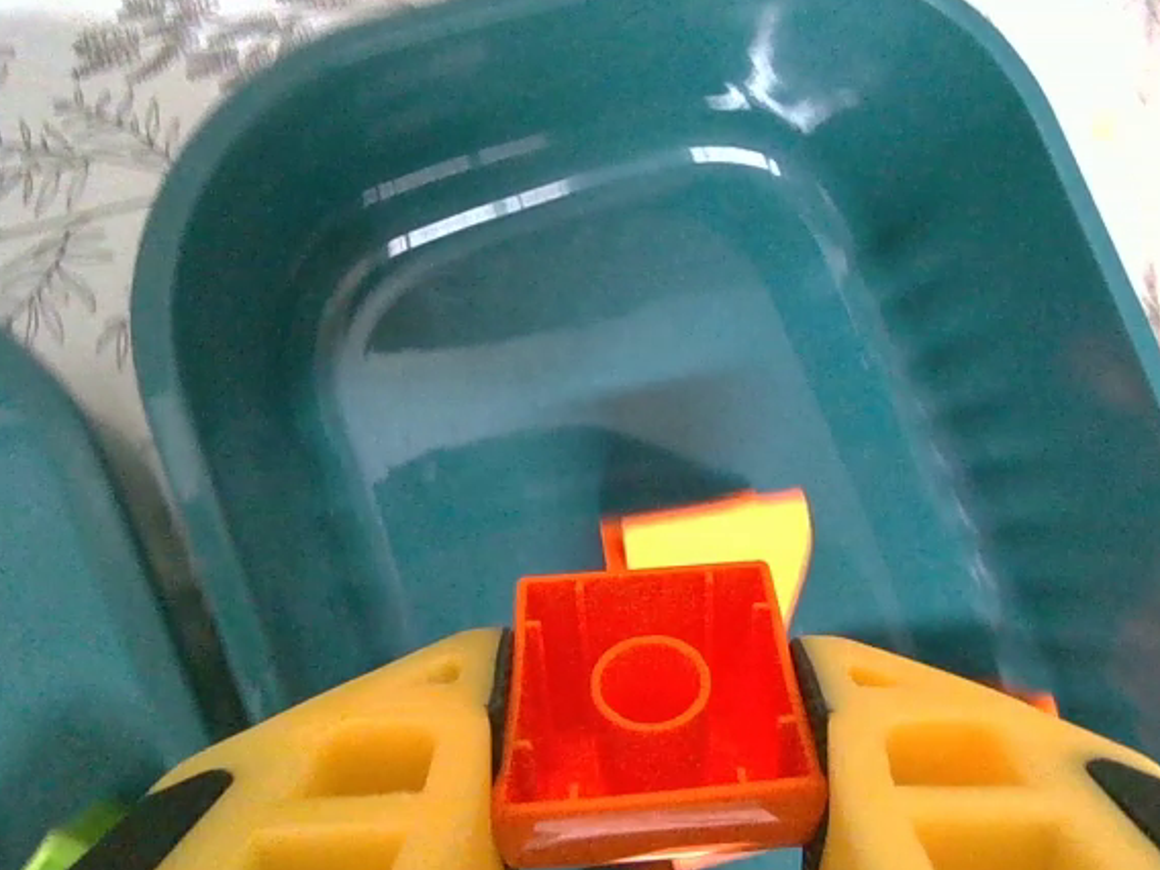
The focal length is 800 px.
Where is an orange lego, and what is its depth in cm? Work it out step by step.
Pixel: (656, 732)
Opposite edges: (507, 724), (800, 705)
Size in pixels = √((800 - 507)² + (724 - 705)²) = 294 px
Actual size ≈ 2.6 cm
Distance = focal length × actual size / size in pixels = 800 × 2.6 / 294 = 7.1 cm
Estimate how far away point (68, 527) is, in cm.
15.6
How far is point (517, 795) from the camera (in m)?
0.065
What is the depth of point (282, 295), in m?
0.153
